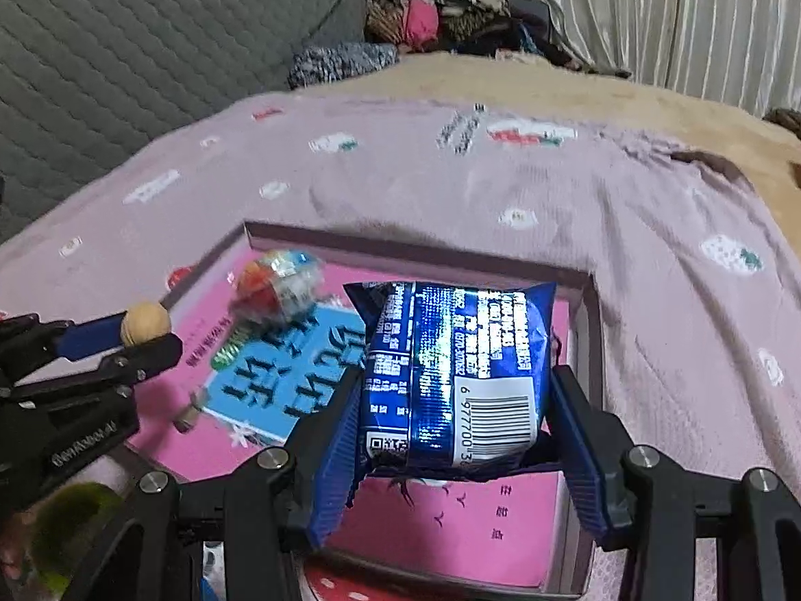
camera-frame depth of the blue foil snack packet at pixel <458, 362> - 11 centimetres
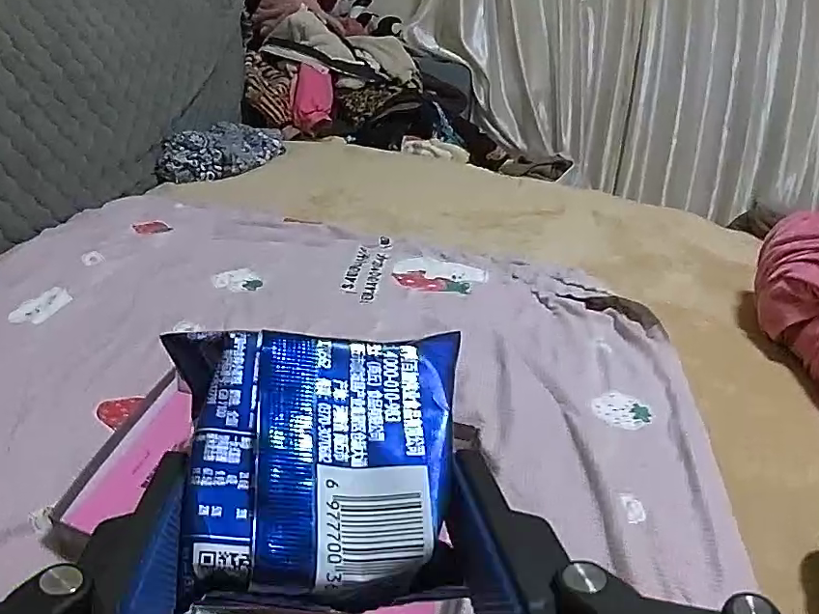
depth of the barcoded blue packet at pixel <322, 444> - 11 centimetres
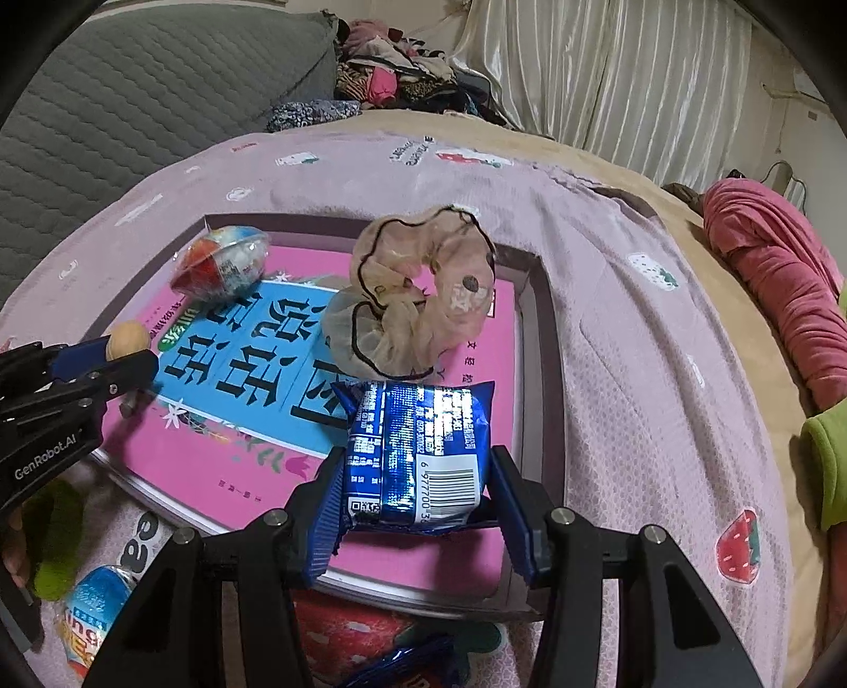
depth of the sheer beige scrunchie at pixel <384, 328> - 16 centimetres
